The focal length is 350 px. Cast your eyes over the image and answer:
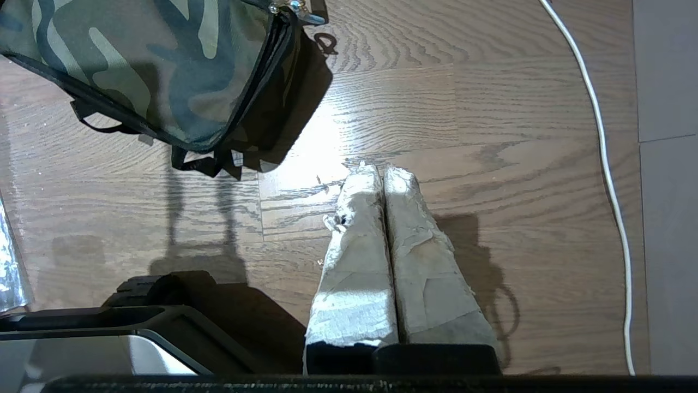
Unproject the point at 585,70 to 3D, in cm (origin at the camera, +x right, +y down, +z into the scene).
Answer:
(35.6, -19.4, 53.3)

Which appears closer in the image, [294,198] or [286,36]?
[286,36]

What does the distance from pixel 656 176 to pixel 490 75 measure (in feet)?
0.927

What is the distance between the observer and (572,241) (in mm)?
552

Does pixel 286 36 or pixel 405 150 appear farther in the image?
pixel 405 150

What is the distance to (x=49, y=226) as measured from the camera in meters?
0.597

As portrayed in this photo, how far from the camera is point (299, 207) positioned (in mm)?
571

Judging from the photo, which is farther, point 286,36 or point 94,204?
point 94,204

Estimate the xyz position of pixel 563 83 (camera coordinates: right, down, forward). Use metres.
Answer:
(0.325, -0.177, 0.538)

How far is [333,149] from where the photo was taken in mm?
564

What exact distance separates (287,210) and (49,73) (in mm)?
340

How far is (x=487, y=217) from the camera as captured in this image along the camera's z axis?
55.5cm

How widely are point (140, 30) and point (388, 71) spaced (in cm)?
33.6

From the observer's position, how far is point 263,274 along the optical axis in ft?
1.897

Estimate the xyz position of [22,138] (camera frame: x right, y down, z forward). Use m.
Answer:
(-0.558, -0.101, 0.595)

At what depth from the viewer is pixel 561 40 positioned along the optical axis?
1.755ft

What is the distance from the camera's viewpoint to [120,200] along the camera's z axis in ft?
1.929

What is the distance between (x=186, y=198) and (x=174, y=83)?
0.236 meters

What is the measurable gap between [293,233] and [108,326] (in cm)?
27.6

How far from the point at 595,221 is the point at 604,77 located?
0.221 meters

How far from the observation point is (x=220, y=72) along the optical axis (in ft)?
1.312
